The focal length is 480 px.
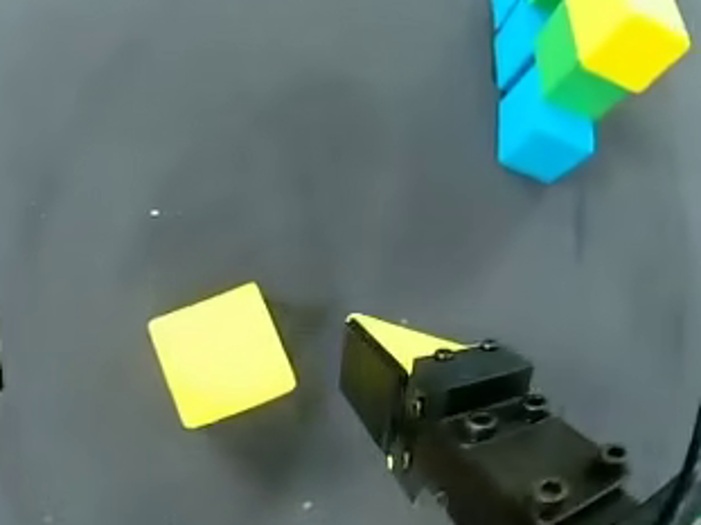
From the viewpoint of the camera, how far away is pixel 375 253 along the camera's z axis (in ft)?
0.538

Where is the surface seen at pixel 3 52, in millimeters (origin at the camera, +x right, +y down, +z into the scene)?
(-137, -82, 140)

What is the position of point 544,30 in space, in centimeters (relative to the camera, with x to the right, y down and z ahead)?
(8.2, -8.0, 15.9)

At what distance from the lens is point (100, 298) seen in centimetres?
13.6

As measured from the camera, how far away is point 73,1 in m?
0.152

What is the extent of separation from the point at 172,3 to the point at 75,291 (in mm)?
124

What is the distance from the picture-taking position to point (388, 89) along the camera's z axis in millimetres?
180

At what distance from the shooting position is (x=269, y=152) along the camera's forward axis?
161mm

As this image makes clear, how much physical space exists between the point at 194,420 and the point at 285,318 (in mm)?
50

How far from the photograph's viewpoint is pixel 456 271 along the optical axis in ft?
0.560

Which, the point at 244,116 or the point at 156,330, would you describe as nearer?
the point at 156,330

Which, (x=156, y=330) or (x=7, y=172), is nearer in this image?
(x=156, y=330)

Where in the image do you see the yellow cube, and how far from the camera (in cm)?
(224, 357), 11.4 cm

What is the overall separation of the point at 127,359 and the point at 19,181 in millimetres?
74

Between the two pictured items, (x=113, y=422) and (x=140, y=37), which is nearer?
(x=113, y=422)

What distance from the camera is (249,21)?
0.561 feet

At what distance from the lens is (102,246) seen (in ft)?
0.457

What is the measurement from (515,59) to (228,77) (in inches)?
4.74
